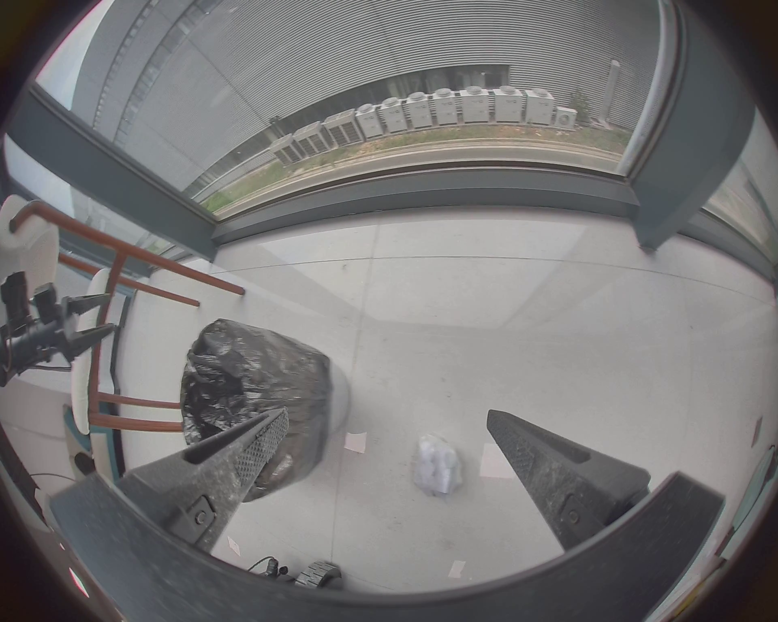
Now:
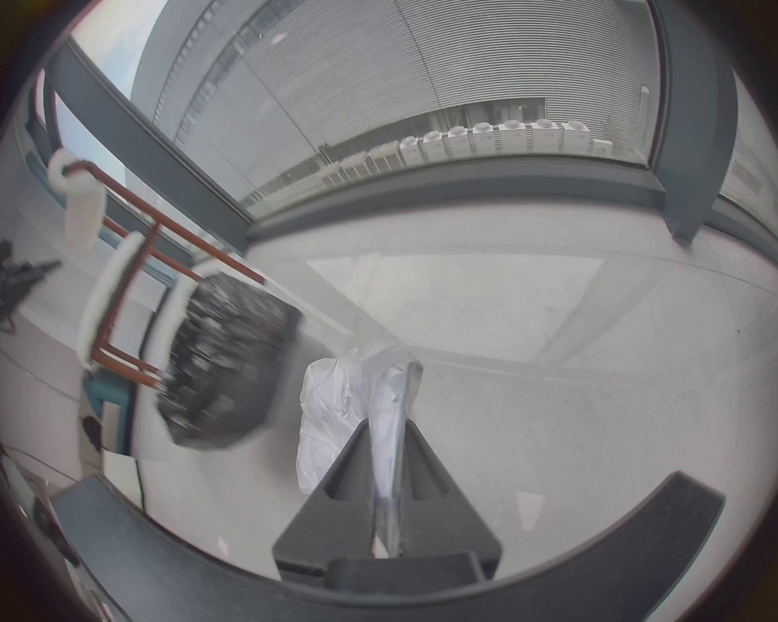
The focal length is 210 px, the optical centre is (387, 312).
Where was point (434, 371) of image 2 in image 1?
[441, 372]
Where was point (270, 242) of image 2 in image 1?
[241, 244]
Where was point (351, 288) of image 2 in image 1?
[348, 297]
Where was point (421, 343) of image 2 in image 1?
[427, 349]
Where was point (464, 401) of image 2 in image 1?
[469, 394]
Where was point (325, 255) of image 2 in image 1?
[312, 260]
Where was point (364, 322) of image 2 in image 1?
[369, 332]
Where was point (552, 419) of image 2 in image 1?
[537, 401]
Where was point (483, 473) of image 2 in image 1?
[489, 446]
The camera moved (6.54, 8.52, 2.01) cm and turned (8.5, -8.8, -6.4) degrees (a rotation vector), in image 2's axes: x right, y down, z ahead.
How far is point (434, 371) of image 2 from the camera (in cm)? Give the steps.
In image 1: (441, 372)
Lens distortion: small
Corrected for the turn = (441, 372) rotated by (-8.5, 8.8, 6.4) degrees = (472, 420)
Shift in y = 420 − 371 = 49 px
Pixels from centre = 420 − 312 = 108 px
Depth = (focal length × move down − pixels from centre × move ahead) / shift = (210 × 8.52 − 108 × 2.01) / 49 = (1789.2 − 217.08) / 49 = 1572.12 / 49 = 32.1 cm
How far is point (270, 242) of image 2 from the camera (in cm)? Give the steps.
In image 1: (241, 244)
Lens distortion: too large to triangulate
Depth by eye ≈ 78.0 cm
